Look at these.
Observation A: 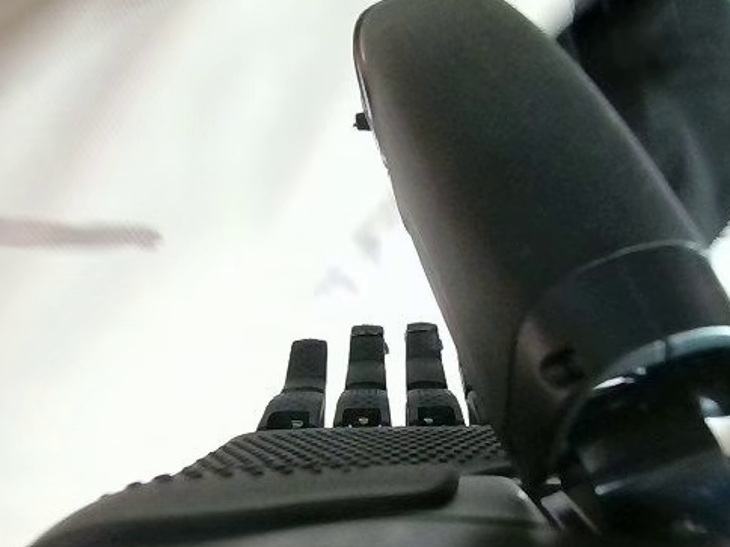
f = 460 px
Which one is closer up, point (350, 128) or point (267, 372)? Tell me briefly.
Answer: Checking point (350, 128) against point (267, 372), the one with less depth is point (350, 128).
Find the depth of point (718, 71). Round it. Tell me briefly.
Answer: The distance between the lens and point (718, 71) is 13 inches.
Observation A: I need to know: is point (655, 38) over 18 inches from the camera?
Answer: No
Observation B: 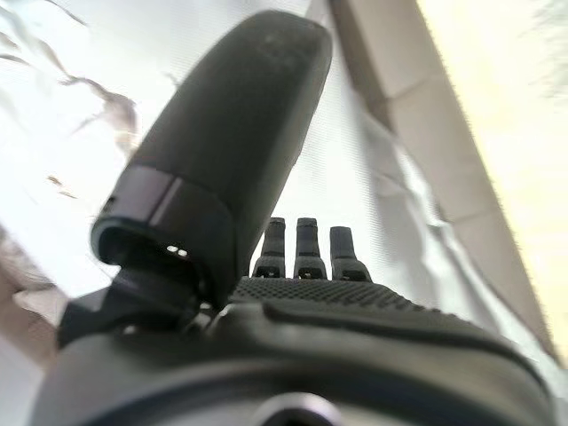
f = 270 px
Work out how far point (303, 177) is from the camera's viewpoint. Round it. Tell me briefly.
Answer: Seen from the camera, point (303, 177) lies at a depth of 15 inches.
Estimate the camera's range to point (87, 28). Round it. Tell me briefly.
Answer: The distance between the lens and point (87, 28) is 13 inches.
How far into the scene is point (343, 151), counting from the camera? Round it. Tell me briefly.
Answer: Looking through the camera, point (343, 151) is about 15 inches away.
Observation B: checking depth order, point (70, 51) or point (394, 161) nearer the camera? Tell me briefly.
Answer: The nearer to the camera, of point (70, 51) and point (394, 161), is point (70, 51).
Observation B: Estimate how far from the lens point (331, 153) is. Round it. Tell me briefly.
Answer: Relative to the camera, point (331, 153) sits at a depth of 15 inches.
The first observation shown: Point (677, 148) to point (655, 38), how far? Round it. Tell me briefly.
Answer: distance from point (677, 148) to point (655, 38) is roughly 3 inches
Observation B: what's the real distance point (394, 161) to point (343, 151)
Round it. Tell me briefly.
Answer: Point (343, 151) lies at a distance from point (394, 161) of about 4 inches.
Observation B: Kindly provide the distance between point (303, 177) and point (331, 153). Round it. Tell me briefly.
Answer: distance from point (303, 177) to point (331, 153) is roughly 2 inches
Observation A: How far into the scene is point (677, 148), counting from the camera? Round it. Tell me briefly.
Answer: Point (677, 148) lies at roughly 14 inches from the camera.
